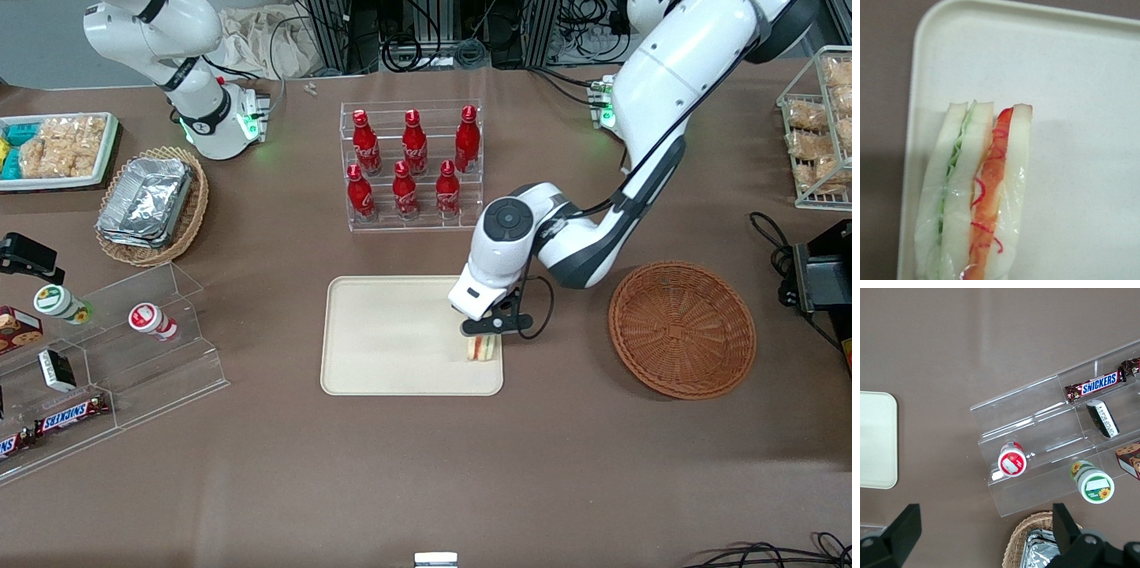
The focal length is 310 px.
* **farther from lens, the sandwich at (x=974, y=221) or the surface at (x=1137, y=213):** surface at (x=1137, y=213)
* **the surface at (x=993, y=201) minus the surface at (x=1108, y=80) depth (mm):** -96
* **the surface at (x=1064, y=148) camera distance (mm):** 226
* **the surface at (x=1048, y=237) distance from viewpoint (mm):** 227
